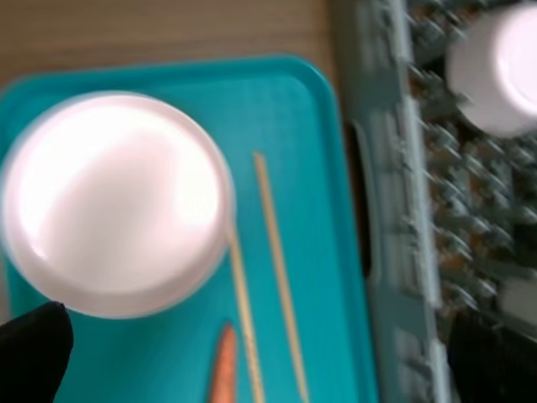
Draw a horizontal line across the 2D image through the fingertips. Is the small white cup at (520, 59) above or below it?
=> above
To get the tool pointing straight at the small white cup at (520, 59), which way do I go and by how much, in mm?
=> 214 millimetres right / 21 millimetres up
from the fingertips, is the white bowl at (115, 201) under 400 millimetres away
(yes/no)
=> yes
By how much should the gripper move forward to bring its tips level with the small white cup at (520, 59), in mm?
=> 268 millimetres
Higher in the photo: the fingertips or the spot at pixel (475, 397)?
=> the fingertips
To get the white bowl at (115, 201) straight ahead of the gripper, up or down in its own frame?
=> down
